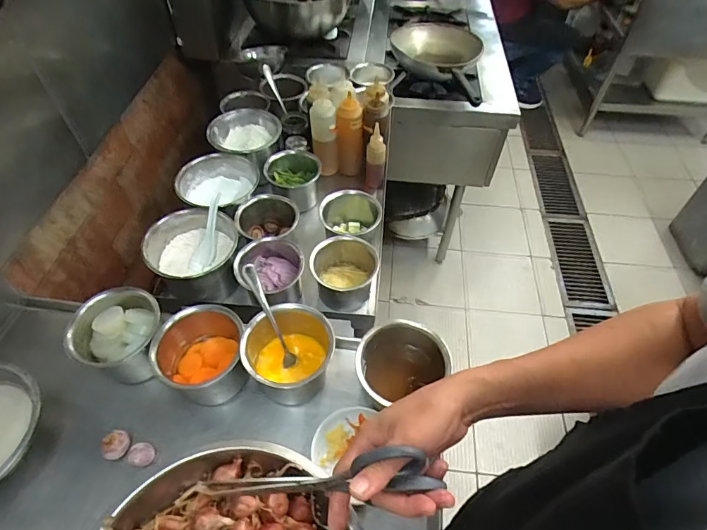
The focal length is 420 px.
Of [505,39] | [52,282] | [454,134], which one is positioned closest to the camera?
[52,282]

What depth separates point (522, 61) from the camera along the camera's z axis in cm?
254.4

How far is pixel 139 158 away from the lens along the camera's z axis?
104.7 cm

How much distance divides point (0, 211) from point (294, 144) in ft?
1.787

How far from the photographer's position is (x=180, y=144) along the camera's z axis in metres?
1.227

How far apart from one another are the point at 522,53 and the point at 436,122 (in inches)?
65.10

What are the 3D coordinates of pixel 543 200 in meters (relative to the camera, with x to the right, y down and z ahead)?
(0.960, -0.326, 2.149)

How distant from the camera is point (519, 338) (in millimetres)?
1752

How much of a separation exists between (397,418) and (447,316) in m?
1.448

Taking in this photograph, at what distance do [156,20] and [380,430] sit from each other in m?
1.117

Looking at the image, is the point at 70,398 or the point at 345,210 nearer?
the point at 70,398

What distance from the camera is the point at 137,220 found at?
107.7 cm

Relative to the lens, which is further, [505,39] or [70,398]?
[505,39]

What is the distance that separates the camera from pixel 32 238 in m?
0.749

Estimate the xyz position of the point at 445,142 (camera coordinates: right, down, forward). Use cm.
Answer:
(29.1, -39.0, 134.6)

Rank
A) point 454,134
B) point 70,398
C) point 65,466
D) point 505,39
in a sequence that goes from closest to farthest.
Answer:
1. point 65,466
2. point 70,398
3. point 454,134
4. point 505,39

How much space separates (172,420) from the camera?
58.5 centimetres

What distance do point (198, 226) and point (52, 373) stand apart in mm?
329

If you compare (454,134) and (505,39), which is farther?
(505,39)

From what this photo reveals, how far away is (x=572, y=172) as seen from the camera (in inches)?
89.82

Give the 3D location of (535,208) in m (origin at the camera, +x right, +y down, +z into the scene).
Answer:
(0.914, -0.285, 2.133)

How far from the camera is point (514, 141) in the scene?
2.356 m

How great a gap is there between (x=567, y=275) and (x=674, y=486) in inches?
72.29
